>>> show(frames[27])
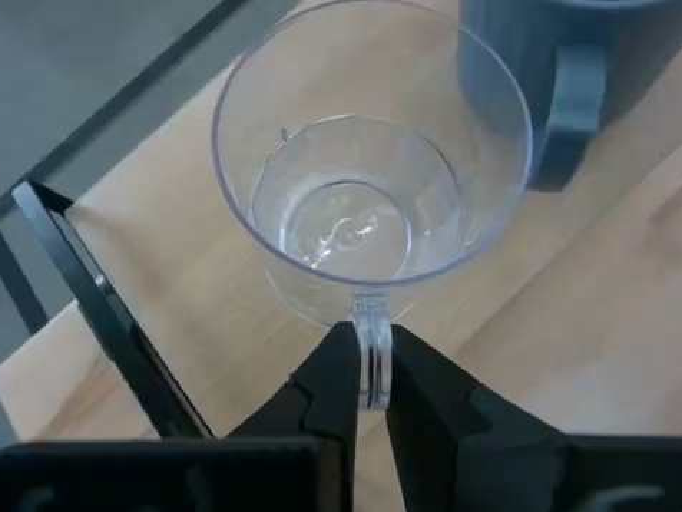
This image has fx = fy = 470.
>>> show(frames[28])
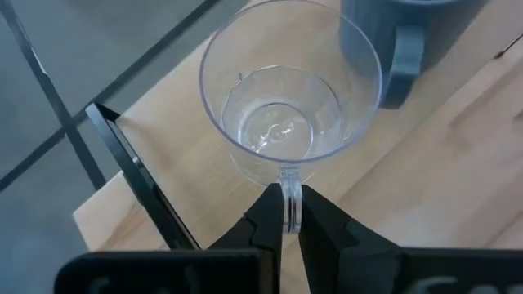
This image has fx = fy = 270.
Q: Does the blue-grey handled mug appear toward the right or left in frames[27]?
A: right
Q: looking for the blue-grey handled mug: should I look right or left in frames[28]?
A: right
